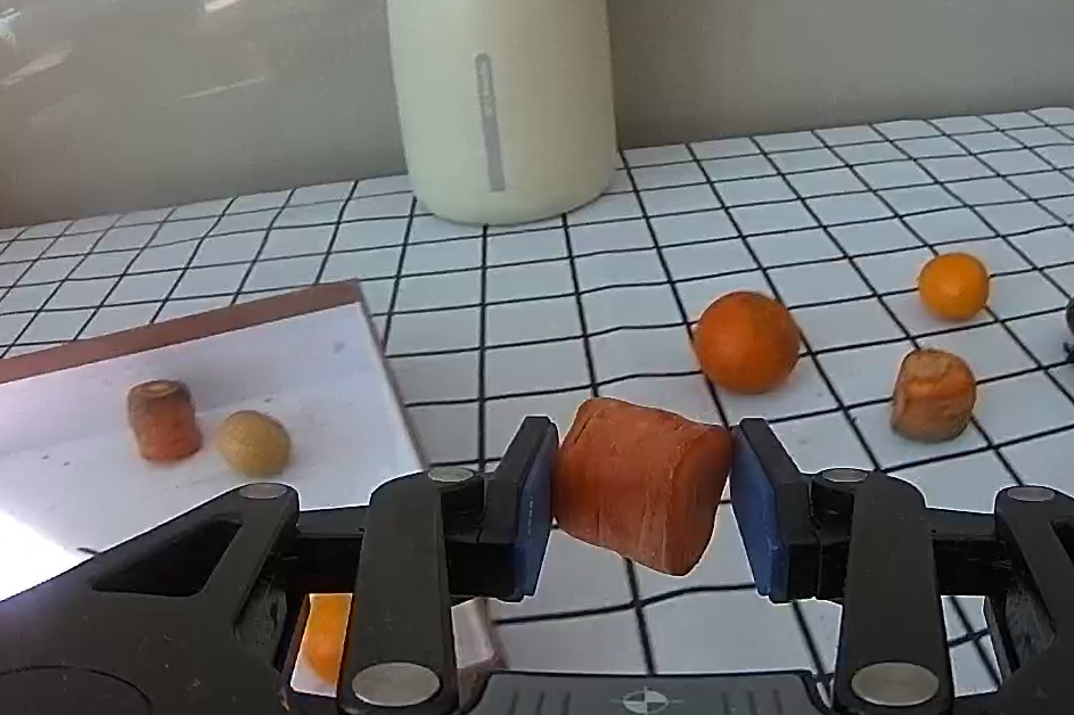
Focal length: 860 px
### If a grayscale depth render shows close things white and distant things black, which would be blacker, the cream thermos jug at pixel (x=498, y=15) or the small yellowish round fruit at pixel (x=257, y=446)?
the cream thermos jug

### If someone meant to list the orange at pixel (x=745, y=339) and the cream thermos jug at pixel (x=498, y=15) from right to left but mistakenly went left to right, which would they name first, the cream thermos jug at pixel (x=498, y=15) or the orange at pixel (x=745, y=339)?
the cream thermos jug

### A sideways reach starts at the small yellowish round fruit at pixel (x=257, y=446) and ends at the cream thermos jug at pixel (x=498, y=15). Which image direction is that, left or right?
right

### Which direction, as seen by the camera, would carry the small yellowish round fruit at pixel (x=257, y=446) toward the orange at pixel (x=745, y=339) rather than away from it: left or right?
right

